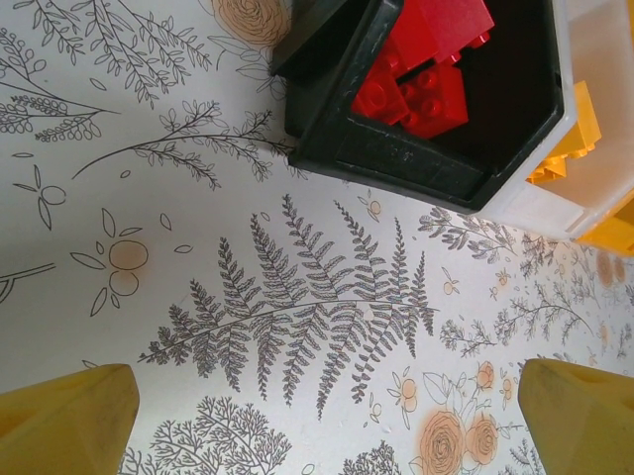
Question: From where the camera is, is the point at (239, 144) the more distant one compared to the point at (62, 455)? (Y/N)
Answer: Y.

Question: Say whether the black bin at (396, 163) sits closer to the lens than the point at (509, 370) does. (Y/N)
Answer: Y.

Question: Given the point at (236, 67) and the point at (160, 272), return the one farther from the camera.
Answer: The farther one is the point at (236, 67).

Question: Please give distance of the black bin at (396, 163) from the point at (236, 67). (in mm)
Answer: Looks like 84 mm.

Question: what depth is the point at (593, 162) at
(in mm)
Answer: 270 mm, roughly.

Question: What's the distance between the point at (239, 144) and the point at (160, 272) in mm?
Answer: About 64 mm.

Question: What's the camera's distance to the point at (138, 147) in mm?
Answer: About 144 mm.

